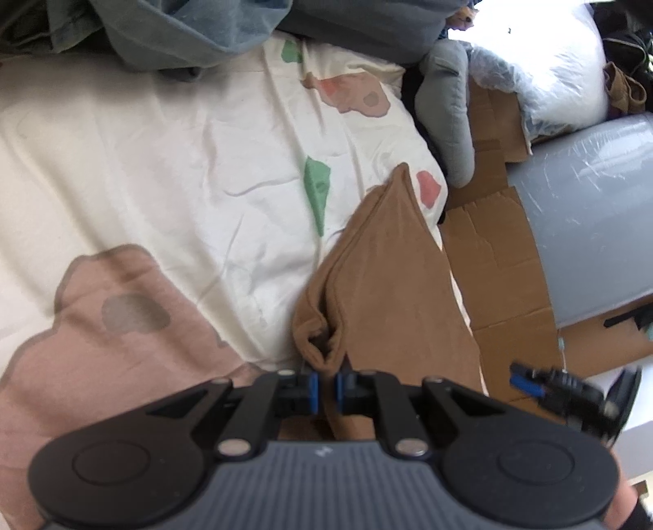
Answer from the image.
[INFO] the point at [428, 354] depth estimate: 31 centimetres
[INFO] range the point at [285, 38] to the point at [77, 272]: 36 centimetres
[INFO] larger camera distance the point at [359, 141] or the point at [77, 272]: The point at [359, 141]
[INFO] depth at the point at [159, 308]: 13 centimetres
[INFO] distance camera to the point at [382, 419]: 7 centimetres
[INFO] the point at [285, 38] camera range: 28 centimetres
